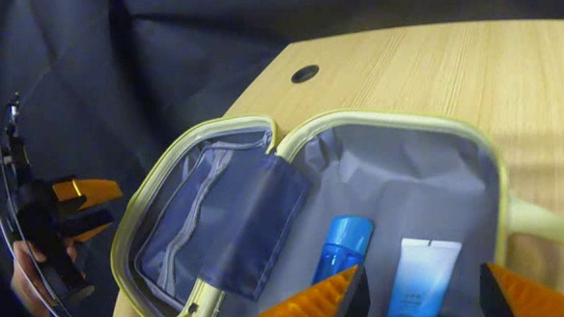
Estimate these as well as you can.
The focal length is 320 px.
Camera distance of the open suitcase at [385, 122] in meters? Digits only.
0.256

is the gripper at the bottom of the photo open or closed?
it's open, with a gap between its orange-tipped fingers.

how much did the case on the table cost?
i can't tell its price from a photo.

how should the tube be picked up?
gently, without squeezing it hard

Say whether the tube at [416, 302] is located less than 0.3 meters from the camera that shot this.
Yes.

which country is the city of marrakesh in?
marrakesh is in morocco.

